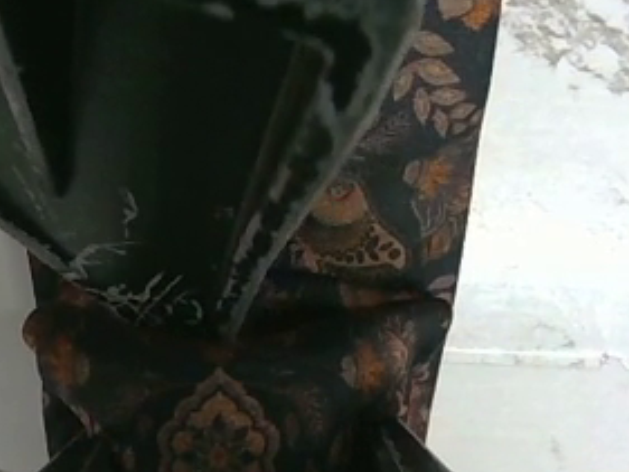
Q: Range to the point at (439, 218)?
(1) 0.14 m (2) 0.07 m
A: (1) 0.14 m
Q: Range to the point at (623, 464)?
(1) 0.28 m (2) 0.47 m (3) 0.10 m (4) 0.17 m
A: (4) 0.17 m
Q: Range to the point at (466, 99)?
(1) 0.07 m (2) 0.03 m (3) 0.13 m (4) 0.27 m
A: (3) 0.13 m
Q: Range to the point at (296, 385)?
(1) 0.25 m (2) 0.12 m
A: (2) 0.12 m
